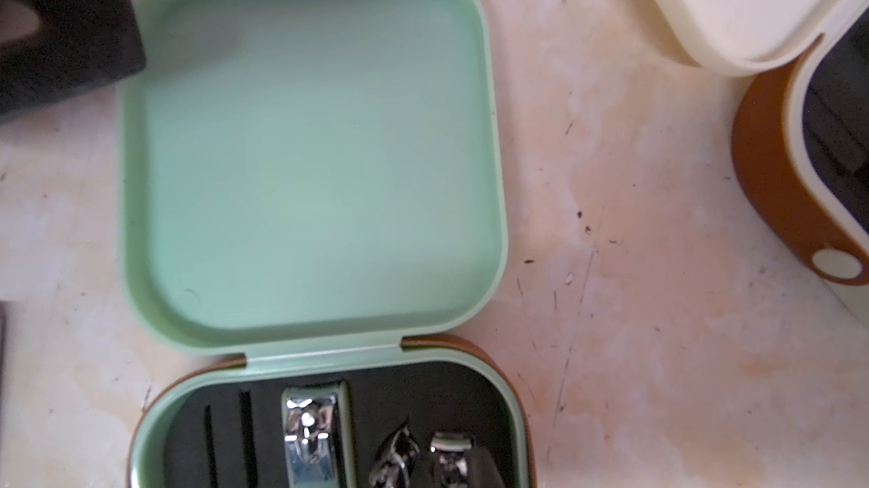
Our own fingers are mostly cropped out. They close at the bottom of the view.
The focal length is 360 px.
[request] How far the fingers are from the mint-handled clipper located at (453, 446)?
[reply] 0.5in
